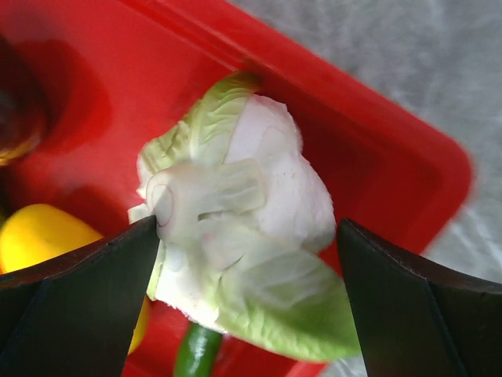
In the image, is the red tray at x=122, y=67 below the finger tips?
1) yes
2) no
2
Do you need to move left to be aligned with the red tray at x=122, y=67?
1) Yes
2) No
1
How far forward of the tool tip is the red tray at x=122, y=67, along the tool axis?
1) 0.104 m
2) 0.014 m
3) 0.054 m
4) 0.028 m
1
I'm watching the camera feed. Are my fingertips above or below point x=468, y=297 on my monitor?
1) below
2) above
2
